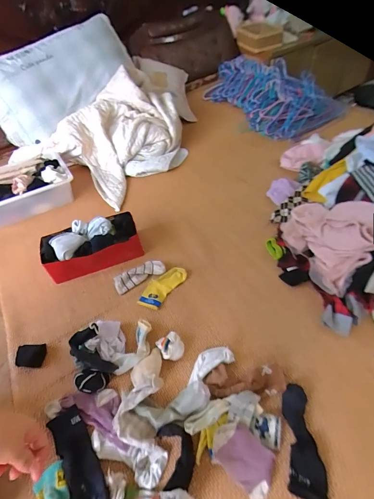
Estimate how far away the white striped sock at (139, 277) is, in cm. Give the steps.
Opposite edges: (114, 288), (163, 262)
Real span ≈ 16.2 cm
Span in pixels = √((163 - 114)² + (288 - 262)²) = 55 px
Focal length ≈ 270 px
Distance = focal length · real span / span in pixels = 270 · 16.2 / 55 = 79.5 cm
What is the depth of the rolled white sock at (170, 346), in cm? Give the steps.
Opposite edges: (165, 336), (179, 359)
Real span ≈ 6.6 cm
Span in pixels = √((179 - 165)² + (359 - 336)²) = 27 px
Distance = focal length · real span / span in pixels = 270 · 6.6 / 27 = 66.0 cm
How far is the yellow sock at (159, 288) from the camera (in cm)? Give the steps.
Opposite edges: (180, 267), (143, 306)
Real span ≈ 15.5 cm
Span in pixels = √((180 - 143)² + (306 - 267)²) = 54 px
Distance = focal length · real span / span in pixels = 270 · 15.5 / 54 = 77.5 cm
